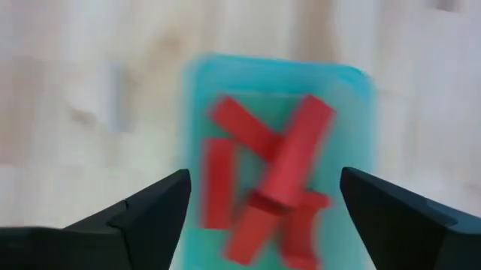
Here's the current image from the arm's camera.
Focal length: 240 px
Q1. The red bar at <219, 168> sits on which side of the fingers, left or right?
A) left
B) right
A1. A) left

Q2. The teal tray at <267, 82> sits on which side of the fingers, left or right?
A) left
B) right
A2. B) right

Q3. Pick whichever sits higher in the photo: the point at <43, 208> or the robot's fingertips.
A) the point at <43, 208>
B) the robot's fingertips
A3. B) the robot's fingertips

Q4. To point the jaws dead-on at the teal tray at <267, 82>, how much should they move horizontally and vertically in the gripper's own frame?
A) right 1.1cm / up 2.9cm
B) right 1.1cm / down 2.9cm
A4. A) right 1.1cm / up 2.9cm

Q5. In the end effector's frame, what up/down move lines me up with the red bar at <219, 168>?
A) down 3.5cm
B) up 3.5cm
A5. A) down 3.5cm

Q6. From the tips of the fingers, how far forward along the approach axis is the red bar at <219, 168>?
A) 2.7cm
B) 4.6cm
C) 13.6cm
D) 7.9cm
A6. D) 7.9cm

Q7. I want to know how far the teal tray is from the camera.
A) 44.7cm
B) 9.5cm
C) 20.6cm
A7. C) 20.6cm

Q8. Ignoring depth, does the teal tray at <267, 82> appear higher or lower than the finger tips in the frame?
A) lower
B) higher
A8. B) higher

